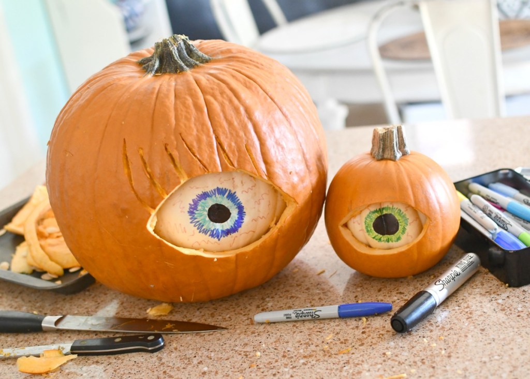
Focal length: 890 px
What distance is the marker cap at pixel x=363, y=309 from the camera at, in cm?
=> 88.2
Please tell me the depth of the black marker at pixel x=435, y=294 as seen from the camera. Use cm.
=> 87.3
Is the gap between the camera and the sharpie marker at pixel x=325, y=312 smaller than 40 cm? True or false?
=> False
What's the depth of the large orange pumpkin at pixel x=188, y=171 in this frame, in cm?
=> 84.2
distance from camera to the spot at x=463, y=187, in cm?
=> 103.5
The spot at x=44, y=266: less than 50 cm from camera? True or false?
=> False
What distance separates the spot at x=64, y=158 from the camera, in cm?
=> 88.2
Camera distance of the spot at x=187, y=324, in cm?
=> 90.8
